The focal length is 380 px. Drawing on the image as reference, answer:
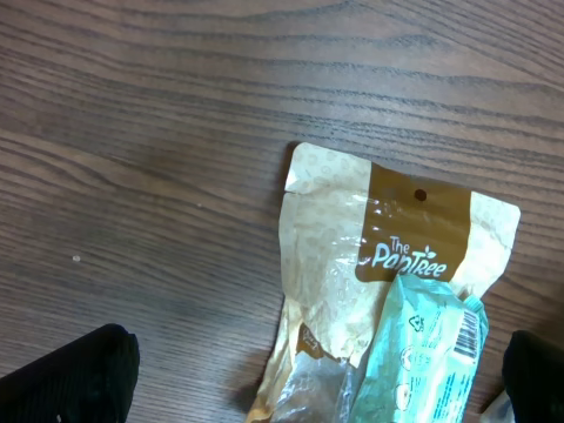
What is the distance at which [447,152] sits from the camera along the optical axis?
22.4 centimetres

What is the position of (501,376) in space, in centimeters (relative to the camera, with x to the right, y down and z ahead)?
(15.8, 11.9, 25.9)

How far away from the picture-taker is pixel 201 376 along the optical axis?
9.75 inches

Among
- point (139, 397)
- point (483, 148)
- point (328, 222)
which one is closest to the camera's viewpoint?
point (328, 222)

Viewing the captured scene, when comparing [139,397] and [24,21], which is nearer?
[24,21]

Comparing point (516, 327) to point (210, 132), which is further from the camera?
point (516, 327)

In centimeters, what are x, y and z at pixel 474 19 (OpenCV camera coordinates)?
(11.0, -11.0, 20.8)

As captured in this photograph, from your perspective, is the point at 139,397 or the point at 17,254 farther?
the point at 139,397

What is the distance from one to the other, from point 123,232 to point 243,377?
0.388ft

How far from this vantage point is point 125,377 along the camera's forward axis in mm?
100

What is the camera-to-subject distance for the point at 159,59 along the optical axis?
0.680ft

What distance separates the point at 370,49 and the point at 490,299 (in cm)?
17.9

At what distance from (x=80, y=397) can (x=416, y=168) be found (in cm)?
19.9

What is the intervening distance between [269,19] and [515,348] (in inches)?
7.52

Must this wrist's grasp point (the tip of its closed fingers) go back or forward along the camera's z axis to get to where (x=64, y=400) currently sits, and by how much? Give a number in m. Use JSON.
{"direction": "back", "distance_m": 0.018}

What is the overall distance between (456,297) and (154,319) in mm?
180

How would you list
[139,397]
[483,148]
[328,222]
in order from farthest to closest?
[139,397]
[483,148]
[328,222]

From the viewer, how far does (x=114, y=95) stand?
210mm

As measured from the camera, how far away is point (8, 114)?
211 mm

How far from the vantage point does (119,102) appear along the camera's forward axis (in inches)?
8.31

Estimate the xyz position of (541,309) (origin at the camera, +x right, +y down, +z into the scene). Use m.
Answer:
(0.181, 0.069, 0.249)

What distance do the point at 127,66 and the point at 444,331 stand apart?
0.220 metres

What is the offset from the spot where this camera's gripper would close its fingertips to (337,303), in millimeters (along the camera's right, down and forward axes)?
(21, 14, 101)

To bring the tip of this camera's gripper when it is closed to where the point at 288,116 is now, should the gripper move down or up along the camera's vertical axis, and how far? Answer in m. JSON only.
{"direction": "up", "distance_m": 0.087}

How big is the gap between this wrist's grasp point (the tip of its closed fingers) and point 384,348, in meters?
0.116

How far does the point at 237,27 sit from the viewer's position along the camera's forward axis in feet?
0.674

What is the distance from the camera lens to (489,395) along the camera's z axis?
0.262 metres
